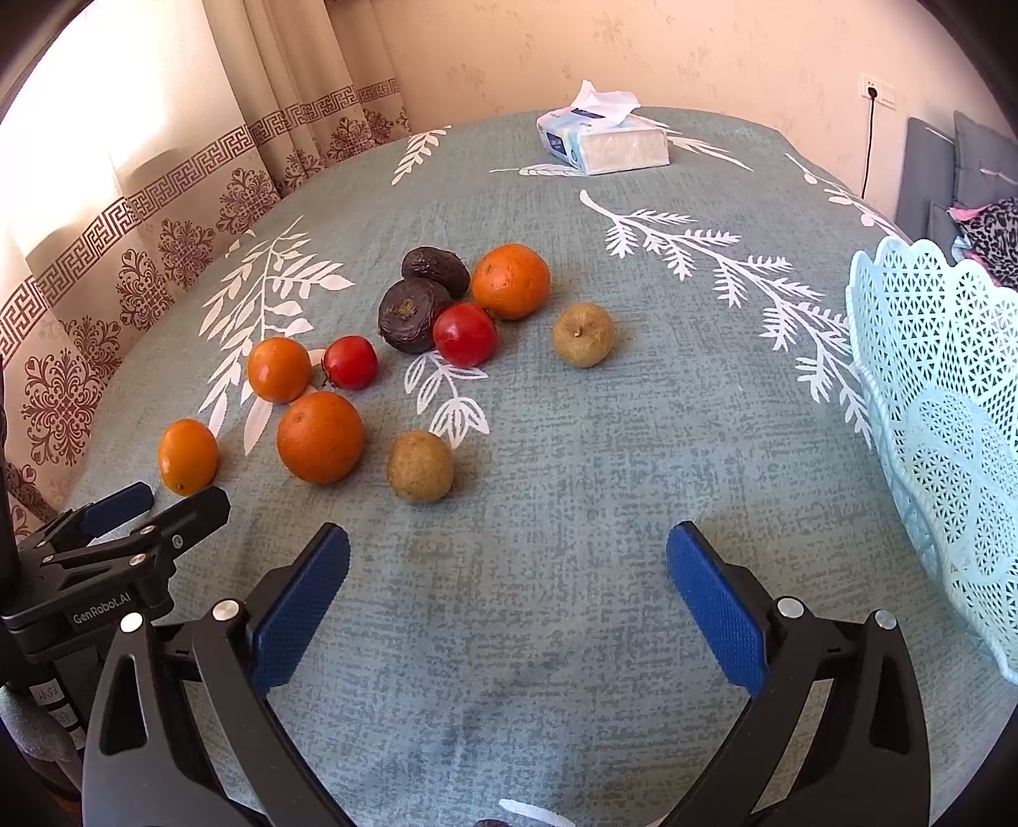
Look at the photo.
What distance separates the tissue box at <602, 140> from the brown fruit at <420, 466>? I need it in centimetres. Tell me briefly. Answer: About 32.1 cm.
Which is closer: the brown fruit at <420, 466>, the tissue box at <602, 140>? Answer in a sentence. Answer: Pretty sure it's the brown fruit.
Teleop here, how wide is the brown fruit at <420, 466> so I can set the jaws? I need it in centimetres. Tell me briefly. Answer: About 2.4 cm, judging by the image.
